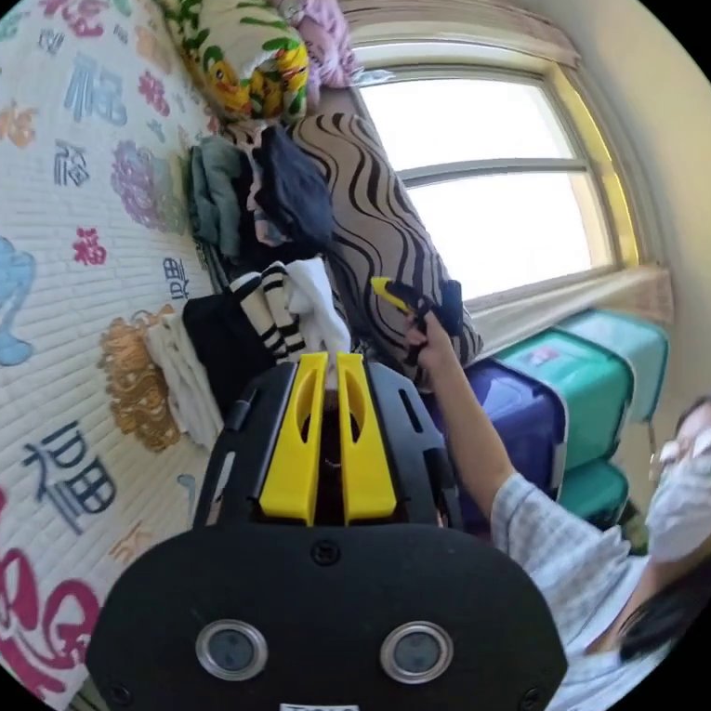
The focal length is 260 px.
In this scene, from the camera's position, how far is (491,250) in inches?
43.85

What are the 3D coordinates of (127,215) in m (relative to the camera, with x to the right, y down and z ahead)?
(-0.271, -0.170, 0.209)

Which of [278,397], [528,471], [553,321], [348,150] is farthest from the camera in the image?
[553,321]

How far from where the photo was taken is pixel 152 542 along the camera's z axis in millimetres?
158

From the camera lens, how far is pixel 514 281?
114.0 centimetres

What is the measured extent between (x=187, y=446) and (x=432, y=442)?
0.289 metres

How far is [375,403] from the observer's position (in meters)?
0.094

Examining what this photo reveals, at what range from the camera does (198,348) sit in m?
0.246

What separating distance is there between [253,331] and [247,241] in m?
0.278

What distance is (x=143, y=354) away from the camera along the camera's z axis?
220 millimetres

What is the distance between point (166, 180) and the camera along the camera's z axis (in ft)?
0.950

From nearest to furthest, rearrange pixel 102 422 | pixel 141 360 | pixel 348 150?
1. pixel 102 422
2. pixel 141 360
3. pixel 348 150

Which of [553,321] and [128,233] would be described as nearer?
[128,233]

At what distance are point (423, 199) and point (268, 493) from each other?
4.276 feet

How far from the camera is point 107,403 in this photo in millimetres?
162

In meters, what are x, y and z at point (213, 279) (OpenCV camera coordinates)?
(-0.249, -0.134, 0.404)

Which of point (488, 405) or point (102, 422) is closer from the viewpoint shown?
point (102, 422)

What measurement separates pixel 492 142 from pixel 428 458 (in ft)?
5.168

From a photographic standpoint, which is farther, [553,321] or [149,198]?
[553,321]

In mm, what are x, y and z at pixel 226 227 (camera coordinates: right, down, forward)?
(-227, -229, 395)

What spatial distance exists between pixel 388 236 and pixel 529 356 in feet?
1.819

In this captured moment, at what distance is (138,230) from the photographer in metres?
0.228

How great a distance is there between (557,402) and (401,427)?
2.001 feet
